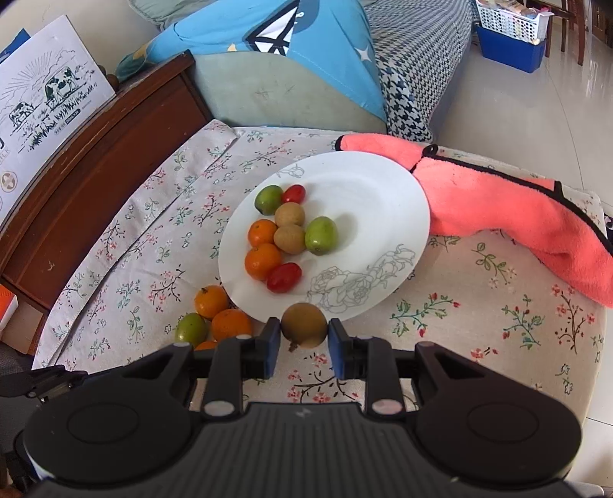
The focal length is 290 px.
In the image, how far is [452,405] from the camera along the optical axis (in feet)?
0.17

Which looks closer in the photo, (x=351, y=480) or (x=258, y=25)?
(x=351, y=480)

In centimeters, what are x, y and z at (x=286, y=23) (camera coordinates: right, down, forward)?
(-2.0, -28.8, 26.2)

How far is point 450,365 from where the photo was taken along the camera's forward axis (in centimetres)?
7.4

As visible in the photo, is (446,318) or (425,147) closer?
(446,318)

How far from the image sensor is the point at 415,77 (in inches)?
17.89

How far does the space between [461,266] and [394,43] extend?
484 mm

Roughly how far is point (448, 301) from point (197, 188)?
368 mm

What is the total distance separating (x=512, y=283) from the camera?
0.616 ft

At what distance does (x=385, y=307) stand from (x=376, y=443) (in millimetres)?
177

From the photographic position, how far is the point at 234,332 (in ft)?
0.71

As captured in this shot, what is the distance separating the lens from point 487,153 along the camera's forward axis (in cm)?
69.8

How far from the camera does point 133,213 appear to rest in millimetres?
375

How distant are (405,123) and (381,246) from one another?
32.5 centimetres

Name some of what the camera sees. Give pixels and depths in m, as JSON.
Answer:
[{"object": "white plate", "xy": [368, 192], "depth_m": 0.274}, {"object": "pink cloth", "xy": [517, 207], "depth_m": 0.174}, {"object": "brown fruit", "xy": [305, 325], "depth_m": 0.135}, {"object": "blue cushion", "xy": [291, 50], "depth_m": 0.294}]

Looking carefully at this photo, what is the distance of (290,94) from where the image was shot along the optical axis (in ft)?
1.21

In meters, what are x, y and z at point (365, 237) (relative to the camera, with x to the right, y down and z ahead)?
(0.056, -0.018, 0.247)

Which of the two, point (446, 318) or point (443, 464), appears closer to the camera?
point (443, 464)
